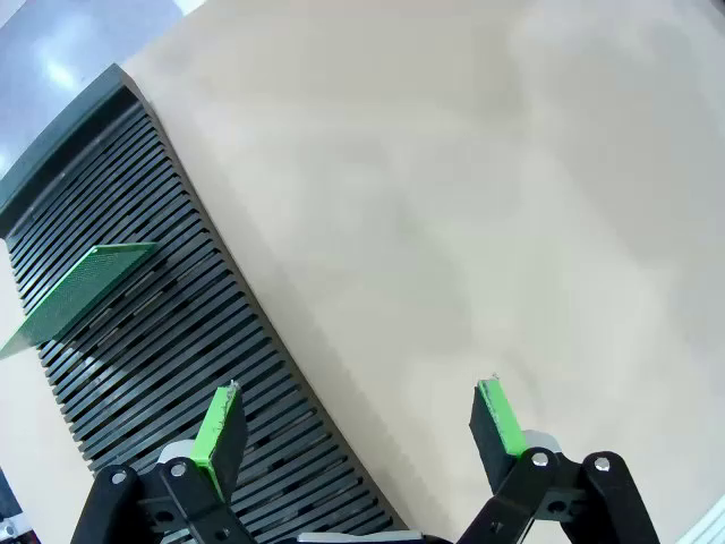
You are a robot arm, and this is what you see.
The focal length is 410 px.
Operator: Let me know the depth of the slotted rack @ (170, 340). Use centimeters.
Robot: About 23.4cm
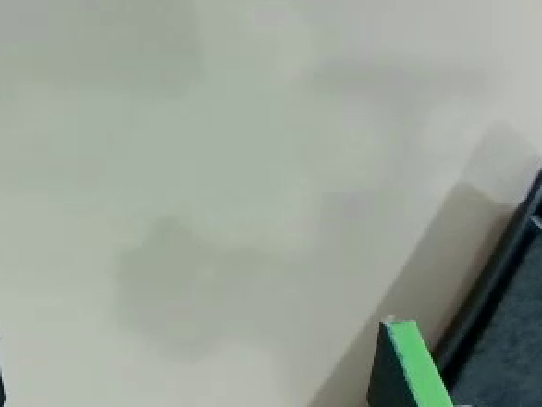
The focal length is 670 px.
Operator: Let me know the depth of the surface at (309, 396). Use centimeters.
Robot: About 28.2cm
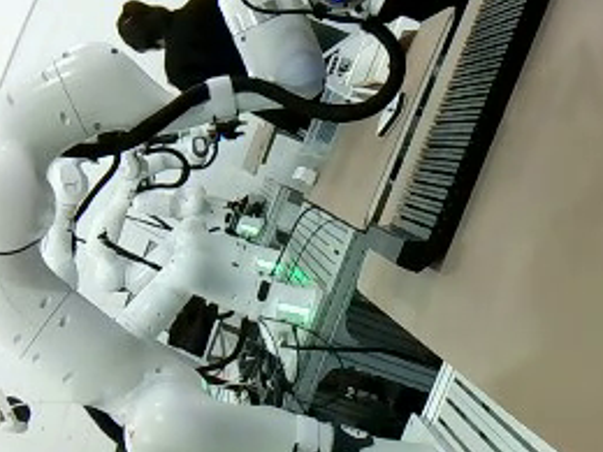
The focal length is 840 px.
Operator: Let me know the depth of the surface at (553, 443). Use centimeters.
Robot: About 53.7cm
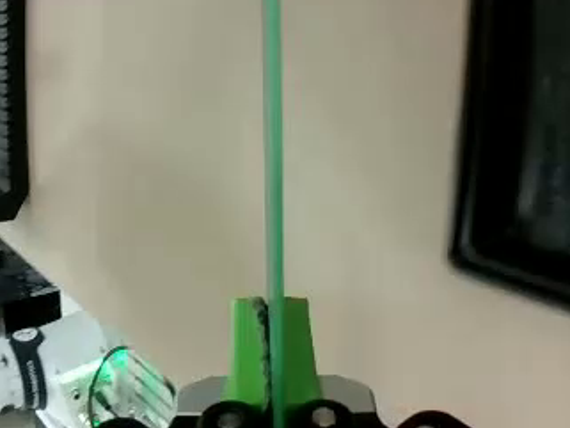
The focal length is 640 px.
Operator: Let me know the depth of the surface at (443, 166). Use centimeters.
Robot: About 28.5cm
